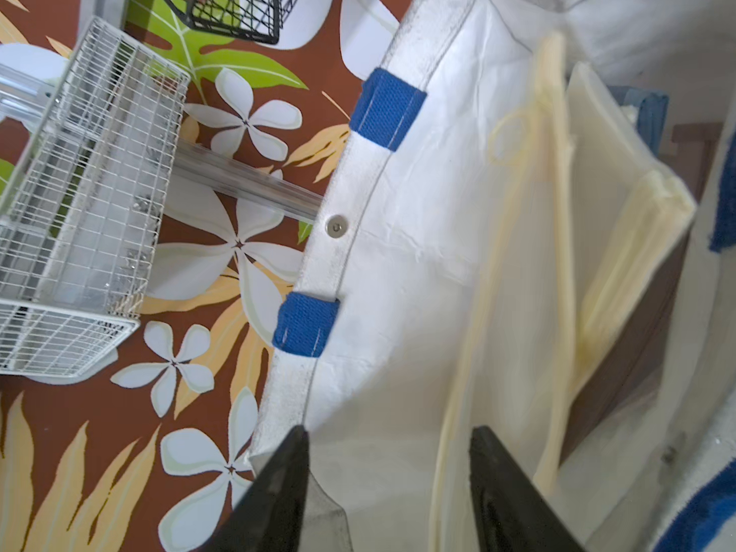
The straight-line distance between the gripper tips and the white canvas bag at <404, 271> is 7 inches.
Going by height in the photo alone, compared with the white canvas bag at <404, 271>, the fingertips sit lower.
